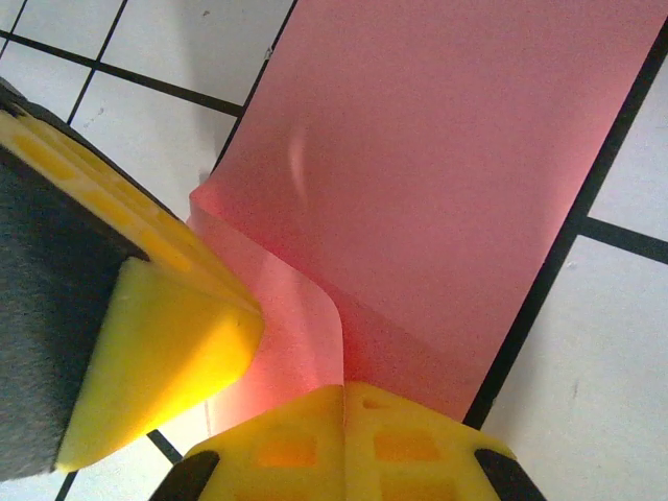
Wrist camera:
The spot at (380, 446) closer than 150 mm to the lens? Yes.
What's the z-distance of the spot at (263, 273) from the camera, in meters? 0.116 m.
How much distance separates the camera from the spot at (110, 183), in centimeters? 8.3 cm.
